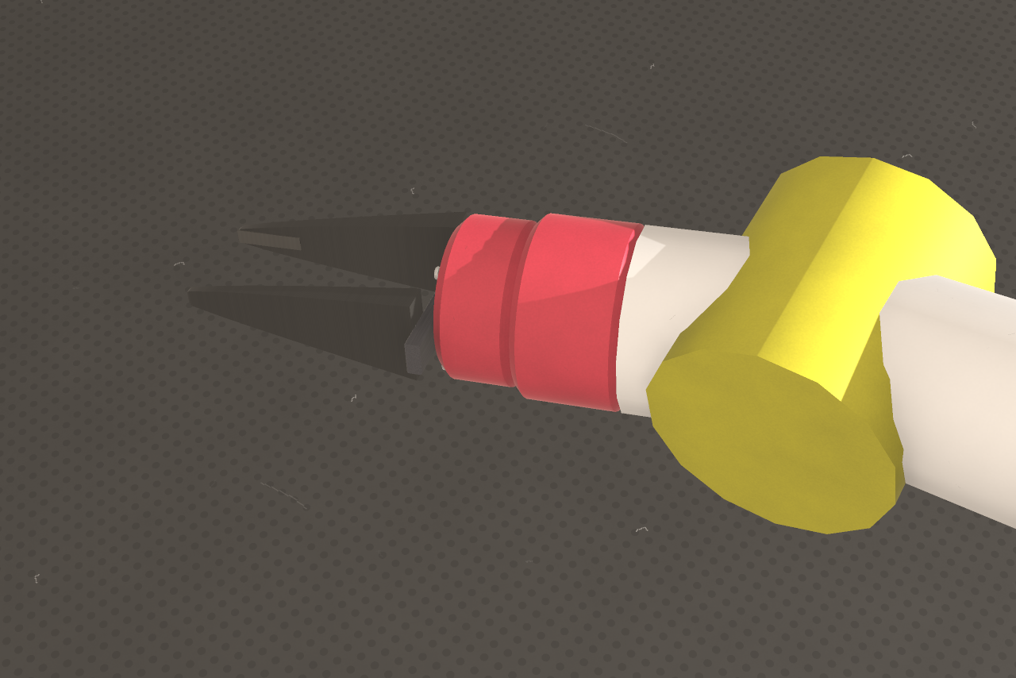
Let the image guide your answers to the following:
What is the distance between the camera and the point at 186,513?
0.810 m

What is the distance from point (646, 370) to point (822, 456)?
0.226 ft

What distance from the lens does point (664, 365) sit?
50.0 centimetres

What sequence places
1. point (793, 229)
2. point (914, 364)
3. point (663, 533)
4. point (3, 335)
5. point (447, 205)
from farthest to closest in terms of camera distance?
1. point (447, 205)
2. point (3, 335)
3. point (663, 533)
4. point (793, 229)
5. point (914, 364)

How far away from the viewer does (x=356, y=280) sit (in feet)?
2.984

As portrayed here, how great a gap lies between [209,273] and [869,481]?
0.537 m

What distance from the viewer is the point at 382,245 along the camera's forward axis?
0.589 m

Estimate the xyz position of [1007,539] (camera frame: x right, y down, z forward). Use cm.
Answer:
(27.6, 11.1, 79.5)

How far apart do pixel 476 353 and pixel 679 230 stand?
0.088 m

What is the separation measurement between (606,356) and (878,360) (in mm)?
96

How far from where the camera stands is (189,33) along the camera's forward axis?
3.445 ft

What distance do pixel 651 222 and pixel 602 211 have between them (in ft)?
0.107

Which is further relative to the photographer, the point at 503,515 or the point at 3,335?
the point at 3,335

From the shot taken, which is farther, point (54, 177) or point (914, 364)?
point (54, 177)

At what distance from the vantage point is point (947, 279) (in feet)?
1.625

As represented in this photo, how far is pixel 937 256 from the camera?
0.502 m

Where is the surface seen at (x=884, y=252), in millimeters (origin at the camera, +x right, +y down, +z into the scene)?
(130, -30, 495)

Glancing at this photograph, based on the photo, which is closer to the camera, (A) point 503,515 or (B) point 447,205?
(A) point 503,515

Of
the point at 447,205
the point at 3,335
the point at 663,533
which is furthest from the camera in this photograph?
the point at 447,205

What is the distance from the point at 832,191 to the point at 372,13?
0.616 meters

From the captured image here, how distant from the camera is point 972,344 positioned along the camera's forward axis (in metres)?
0.463

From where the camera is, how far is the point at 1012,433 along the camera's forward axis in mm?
448

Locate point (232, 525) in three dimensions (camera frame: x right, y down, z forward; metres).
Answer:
(-0.155, 0.105, 0.805)
